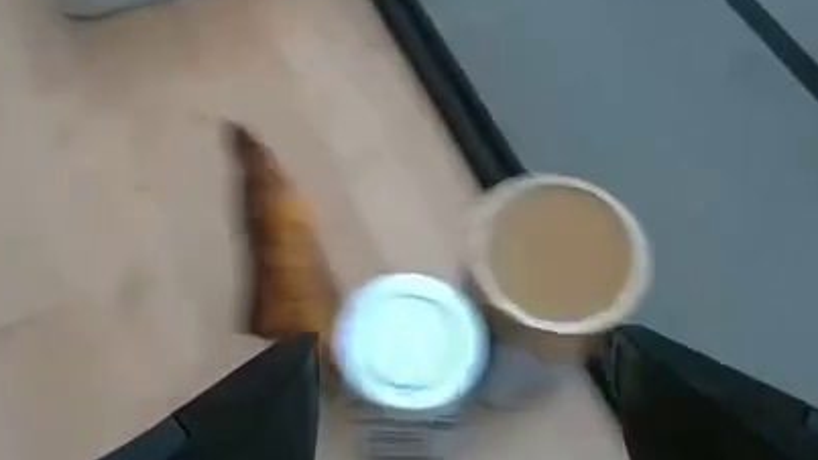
Ignoring sideways offset, the tan-lidded jar at 560,255 is ahead of the fingertips along the approach axis by 4 inches.
Along where the gripper points, the separation between its tips and the white-lidded jar at 410,326 is 4 inches.
The side of the gripper that the tan-lidded jar at 560,255 is on is the right.
